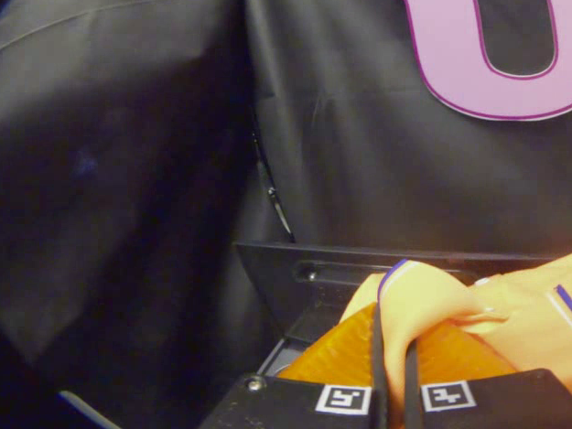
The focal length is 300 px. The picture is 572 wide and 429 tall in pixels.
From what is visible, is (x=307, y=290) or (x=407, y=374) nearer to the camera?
(x=407, y=374)

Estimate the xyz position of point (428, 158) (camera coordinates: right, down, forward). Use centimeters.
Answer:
(20.8, -9.5, 39.8)

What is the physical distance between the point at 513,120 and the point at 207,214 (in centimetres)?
45.0

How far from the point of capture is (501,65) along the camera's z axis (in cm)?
26.3

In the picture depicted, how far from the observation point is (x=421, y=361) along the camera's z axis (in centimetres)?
8.7

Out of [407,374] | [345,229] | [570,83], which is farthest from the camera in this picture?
[345,229]

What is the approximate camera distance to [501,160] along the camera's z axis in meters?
0.332

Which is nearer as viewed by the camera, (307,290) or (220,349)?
(307,290)

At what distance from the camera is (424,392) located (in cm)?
6.2

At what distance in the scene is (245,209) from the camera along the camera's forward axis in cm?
47.7

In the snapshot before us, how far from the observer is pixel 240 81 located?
0.402 metres

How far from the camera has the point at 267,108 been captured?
0.430 meters

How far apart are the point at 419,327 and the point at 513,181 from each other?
367mm

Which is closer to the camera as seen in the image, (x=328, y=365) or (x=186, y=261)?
(x=328, y=365)

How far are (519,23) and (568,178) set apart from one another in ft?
0.874

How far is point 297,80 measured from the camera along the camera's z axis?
40.4 cm

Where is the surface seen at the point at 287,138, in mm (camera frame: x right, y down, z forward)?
(-1, -130, 447)

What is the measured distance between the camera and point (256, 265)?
343 mm

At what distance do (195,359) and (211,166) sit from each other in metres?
0.342

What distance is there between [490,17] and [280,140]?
1.196ft

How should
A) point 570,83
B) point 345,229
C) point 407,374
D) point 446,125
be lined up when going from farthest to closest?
1. point 345,229
2. point 446,125
3. point 570,83
4. point 407,374

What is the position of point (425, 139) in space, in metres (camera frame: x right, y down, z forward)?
(0.197, -0.126, 0.387)

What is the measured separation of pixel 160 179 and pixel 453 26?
434 mm
